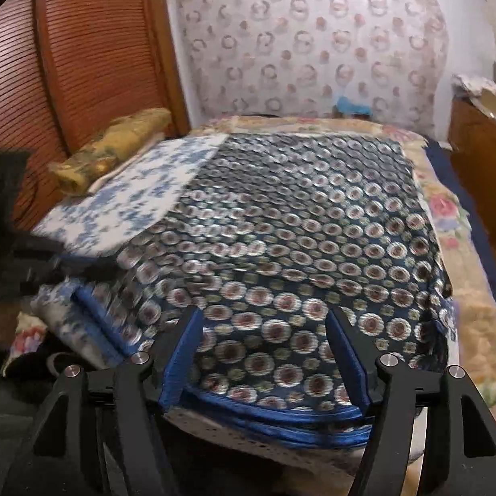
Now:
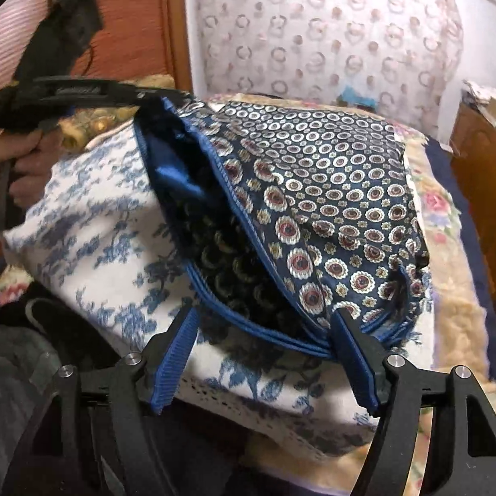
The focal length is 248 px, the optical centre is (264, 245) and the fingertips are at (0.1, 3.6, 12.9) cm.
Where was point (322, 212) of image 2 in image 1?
[345, 253]
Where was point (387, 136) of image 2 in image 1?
[396, 158]
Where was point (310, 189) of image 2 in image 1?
[328, 228]
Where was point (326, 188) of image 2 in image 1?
[345, 225]
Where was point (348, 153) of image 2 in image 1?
[362, 184]
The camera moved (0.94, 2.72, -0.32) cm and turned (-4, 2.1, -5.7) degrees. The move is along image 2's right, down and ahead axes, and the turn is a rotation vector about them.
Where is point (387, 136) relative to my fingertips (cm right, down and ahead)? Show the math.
Same point in image 1: (396, 158)
Lens distortion: too large to triangulate
Depth: about 26.1 cm
Right of the camera: about 15.6 cm
Down from the camera: about -13.7 cm
Offset = (right, down, depth) - fingertips = (15.6, -13.7, 26.1) - (0.1, 3.6, 12.9) = (15.5, -17.3, 13.2) cm
Between the fingers? no
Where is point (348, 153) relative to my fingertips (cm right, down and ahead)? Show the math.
Same point in image 1: (362, 184)
Lens distortion: too large to triangulate
Depth: about 24.3 cm
Right of the camera: about 9.1 cm
Down from the camera: about -9.9 cm
Offset = (right, down, depth) - fingertips = (9.1, -9.9, 24.3) - (0.1, 3.6, 12.9) = (9.0, -13.5, 11.4) cm
Between the fingers? no
